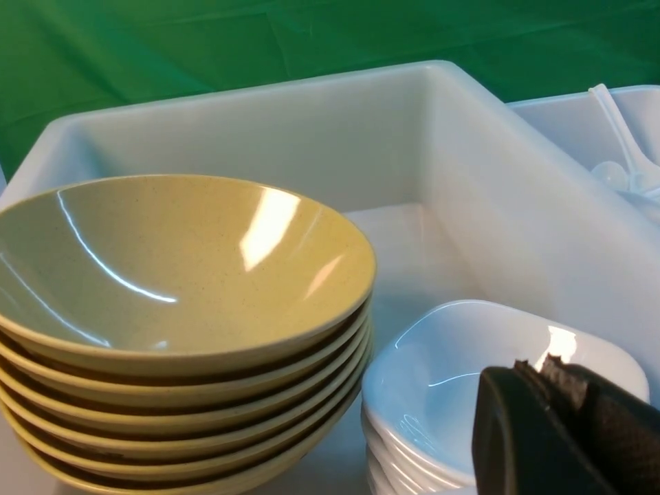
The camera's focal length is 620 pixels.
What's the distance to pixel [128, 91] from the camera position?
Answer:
59.7 centimeters
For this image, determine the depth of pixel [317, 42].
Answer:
60.1 centimeters
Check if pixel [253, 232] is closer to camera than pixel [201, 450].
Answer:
Nope
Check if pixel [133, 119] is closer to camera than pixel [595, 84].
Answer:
Yep
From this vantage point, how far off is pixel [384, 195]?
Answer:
64.9 centimeters
